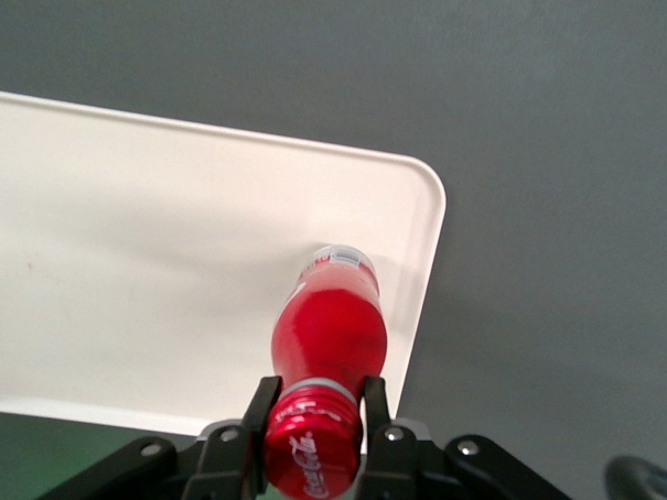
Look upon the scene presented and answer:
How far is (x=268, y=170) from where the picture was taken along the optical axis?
297 mm

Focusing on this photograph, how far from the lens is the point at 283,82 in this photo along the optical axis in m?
0.28

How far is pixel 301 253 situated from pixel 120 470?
0.740 feet

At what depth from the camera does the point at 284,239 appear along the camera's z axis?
31.2 cm

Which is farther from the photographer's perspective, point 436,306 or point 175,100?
point 436,306

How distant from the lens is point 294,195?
0.30 metres

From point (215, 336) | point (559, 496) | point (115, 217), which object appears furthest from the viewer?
point (215, 336)

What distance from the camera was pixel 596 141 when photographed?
289 mm

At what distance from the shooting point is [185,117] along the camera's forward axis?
11.38 inches

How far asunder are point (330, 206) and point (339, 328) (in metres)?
0.16

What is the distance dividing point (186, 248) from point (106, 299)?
0.258 ft

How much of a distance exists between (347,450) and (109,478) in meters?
0.06

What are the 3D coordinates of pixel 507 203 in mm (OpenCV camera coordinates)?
(126, -34, 304)

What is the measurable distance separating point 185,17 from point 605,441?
47.4 centimetres

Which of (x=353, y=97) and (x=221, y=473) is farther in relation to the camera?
(x=353, y=97)

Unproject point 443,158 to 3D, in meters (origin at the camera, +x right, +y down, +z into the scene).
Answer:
(0.077, -0.064, 0.294)

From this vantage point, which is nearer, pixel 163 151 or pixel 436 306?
pixel 163 151

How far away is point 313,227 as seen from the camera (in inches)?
12.16

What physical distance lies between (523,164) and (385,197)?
99 millimetres

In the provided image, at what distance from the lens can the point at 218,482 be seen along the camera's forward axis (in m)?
0.09

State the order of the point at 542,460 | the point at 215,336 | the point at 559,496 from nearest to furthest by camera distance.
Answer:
the point at 559,496
the point at 215,336
the point at 542,460

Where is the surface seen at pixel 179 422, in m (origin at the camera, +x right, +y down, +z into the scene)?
(-0.131, 0.147, 0.360)

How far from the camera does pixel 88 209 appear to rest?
30.7 centimetres
